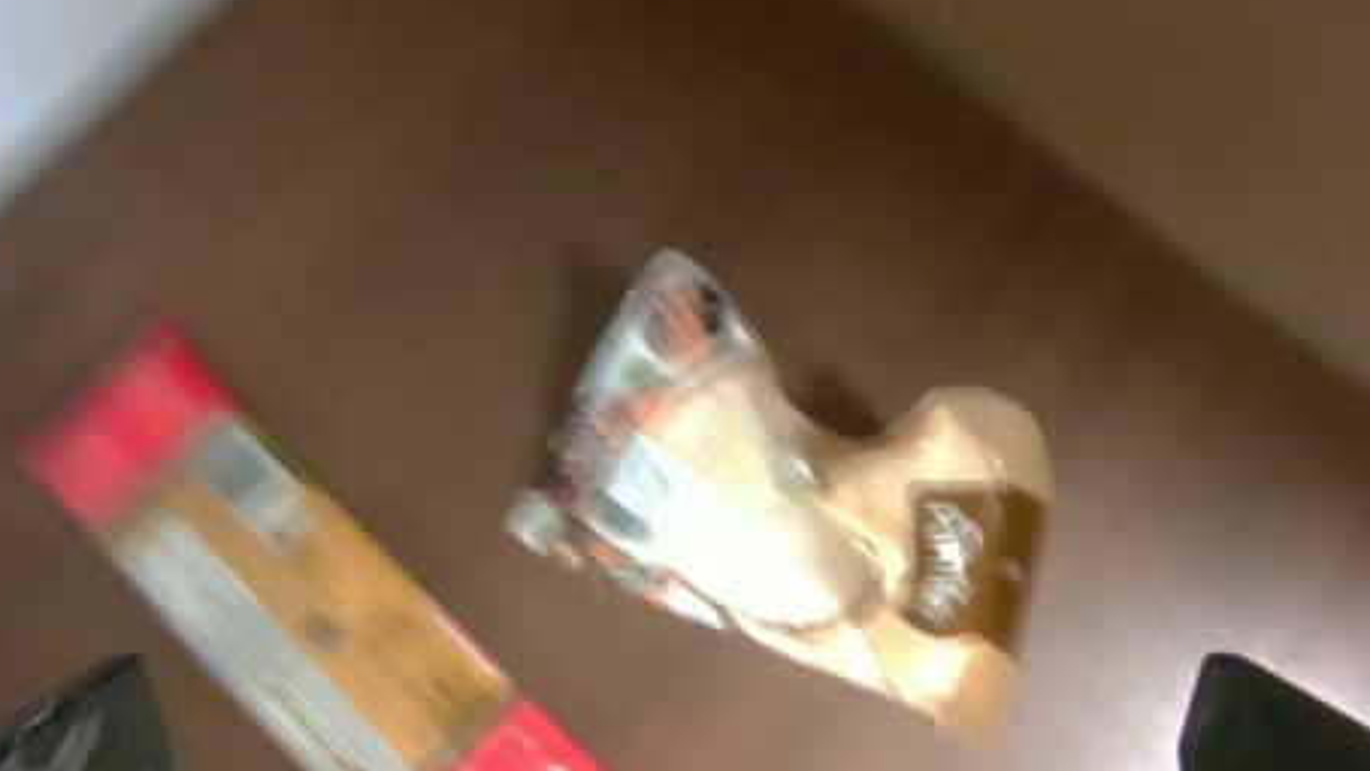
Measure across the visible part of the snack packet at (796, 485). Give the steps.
True size ~ 21.7 cm
Edges: (576, 389), (1033, 590)
Size in pixels = sqrt((1033 - 576)**2 + (590 - 389)**2) = 499 px
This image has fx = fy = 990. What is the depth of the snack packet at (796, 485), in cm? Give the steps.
Depth = focal length * true size / size in pixels = 990 * 21.7 / 499 = 43.1 cm
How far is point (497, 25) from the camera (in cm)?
51.5
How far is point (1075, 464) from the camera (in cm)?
46.4
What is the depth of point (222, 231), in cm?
48.6
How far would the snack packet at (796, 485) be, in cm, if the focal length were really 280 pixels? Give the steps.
Depth = focal length * true size / size in pixels = 280 * 21.7 / 499 = 12.2 cm
